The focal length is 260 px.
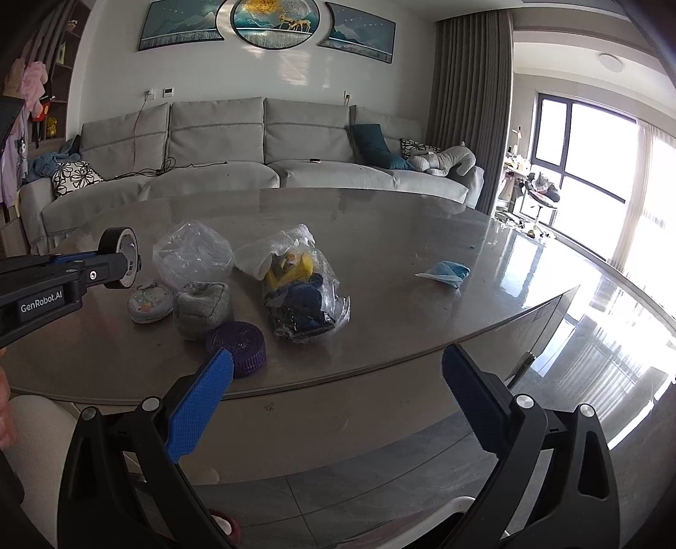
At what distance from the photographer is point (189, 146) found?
4.411ft

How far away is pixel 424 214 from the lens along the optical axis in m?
0.619

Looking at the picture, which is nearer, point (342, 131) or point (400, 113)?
point (342, 131)

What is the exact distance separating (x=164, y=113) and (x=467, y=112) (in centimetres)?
252.3

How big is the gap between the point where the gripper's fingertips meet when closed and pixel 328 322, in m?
0.063

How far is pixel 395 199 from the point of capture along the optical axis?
0.727 metres

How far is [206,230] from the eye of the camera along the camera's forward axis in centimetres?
24.8

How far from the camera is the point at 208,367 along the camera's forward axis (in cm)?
8.7

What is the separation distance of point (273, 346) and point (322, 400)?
0.060 metres

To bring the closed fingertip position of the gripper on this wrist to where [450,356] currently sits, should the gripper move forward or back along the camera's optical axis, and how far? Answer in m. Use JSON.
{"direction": "back", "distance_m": 0.031}

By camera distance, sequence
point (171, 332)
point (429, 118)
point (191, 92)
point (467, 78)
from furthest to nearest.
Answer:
point (429, 118) → point (467, 78) → point (191, 92) → point (171, 332)

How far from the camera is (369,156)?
1.794 metres

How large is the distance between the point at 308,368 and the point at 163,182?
1254 millimetres

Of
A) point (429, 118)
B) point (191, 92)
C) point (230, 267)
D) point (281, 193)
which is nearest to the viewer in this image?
point (230, 267)

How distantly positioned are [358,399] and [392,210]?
499 mm

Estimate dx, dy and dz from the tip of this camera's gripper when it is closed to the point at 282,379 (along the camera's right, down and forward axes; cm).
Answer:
(-4.1, 3.6, 4.3)

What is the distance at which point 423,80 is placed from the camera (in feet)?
6.636

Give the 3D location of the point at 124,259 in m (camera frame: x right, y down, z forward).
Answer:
(-0.146, -0.012, 0.132)

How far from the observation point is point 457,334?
23.2 cm

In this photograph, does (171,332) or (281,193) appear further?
(281,193)

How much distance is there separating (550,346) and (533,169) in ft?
10.142

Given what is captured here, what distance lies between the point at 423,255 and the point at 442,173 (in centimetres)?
174.3

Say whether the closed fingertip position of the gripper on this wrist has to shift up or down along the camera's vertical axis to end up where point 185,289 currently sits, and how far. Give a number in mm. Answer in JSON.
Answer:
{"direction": "up", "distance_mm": 26}

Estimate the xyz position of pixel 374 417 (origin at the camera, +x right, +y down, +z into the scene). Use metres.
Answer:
(0.040, 0.152, 0.251)

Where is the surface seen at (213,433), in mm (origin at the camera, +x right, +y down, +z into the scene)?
(-102, 129, 167)

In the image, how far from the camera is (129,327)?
18.2 centimetres
